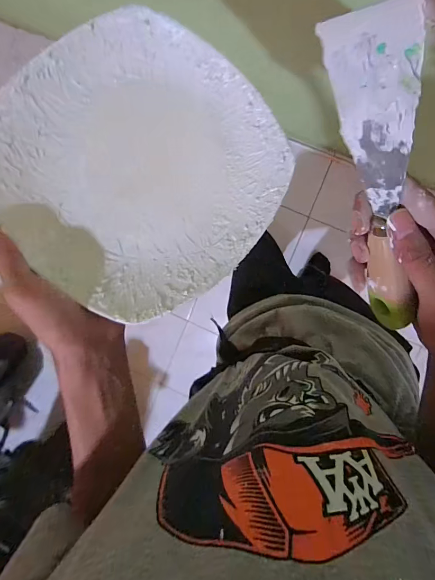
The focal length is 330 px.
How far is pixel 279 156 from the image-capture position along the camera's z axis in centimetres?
26.7

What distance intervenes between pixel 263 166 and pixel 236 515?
0.250 meters

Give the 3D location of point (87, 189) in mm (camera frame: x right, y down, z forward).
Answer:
(-114, -93, 301)

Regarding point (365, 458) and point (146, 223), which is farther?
point (146, 223)

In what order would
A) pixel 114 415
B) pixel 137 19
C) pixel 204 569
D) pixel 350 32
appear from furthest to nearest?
pixel 114 415, pixel 137 19, pixel 204 569, pixel 350 32

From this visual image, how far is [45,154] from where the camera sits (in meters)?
0.292

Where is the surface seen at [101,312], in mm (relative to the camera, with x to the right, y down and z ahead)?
(-89, 12, 287)

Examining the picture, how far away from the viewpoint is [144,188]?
30.2 cm

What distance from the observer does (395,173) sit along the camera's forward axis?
0.162m

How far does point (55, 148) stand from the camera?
29.2 cm

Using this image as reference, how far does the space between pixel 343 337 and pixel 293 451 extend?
211 millimetres

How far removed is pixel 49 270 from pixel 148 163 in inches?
4.76

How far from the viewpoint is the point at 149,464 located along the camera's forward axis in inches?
12.14

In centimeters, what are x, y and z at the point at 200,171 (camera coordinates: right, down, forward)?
(-1.5, -11.2, 29.5)

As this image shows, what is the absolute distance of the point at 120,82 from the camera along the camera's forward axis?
0.281 m

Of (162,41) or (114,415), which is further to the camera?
(114,415)

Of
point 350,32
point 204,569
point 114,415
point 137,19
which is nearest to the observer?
point 350,32

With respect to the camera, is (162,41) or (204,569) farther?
(162,41)

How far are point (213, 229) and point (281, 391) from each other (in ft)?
0.556

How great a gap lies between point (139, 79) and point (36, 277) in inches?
7.44

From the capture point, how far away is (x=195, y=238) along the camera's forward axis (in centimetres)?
29.6

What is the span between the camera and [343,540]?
216 mm

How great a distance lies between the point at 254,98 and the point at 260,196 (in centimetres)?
8.7
